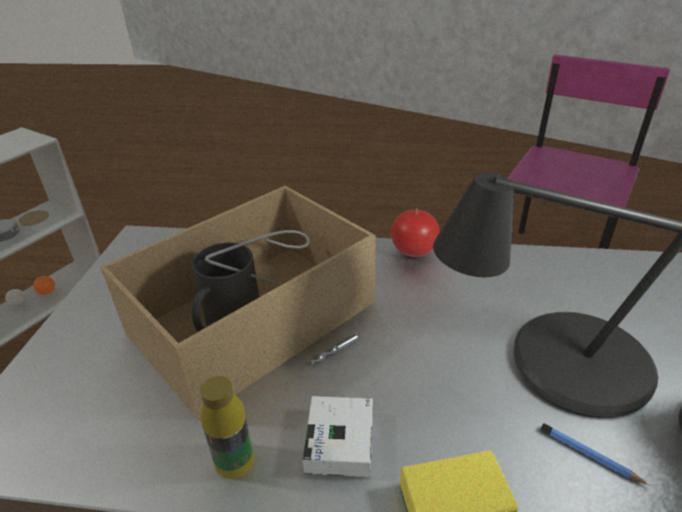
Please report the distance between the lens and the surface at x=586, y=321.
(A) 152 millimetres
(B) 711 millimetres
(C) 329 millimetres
(B) 711 millimetres
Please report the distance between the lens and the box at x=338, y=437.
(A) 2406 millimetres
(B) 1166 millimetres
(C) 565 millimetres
(C) 565 millimetres
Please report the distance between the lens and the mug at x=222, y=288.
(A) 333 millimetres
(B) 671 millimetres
(B) 671 millimetres
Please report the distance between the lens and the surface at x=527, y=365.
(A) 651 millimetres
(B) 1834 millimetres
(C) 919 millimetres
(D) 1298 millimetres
(A) 651 millimetres
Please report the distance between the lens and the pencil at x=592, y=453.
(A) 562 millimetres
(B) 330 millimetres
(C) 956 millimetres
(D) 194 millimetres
(A) 562 millimetres
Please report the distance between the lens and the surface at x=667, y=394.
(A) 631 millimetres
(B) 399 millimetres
(A) 631 millimetres
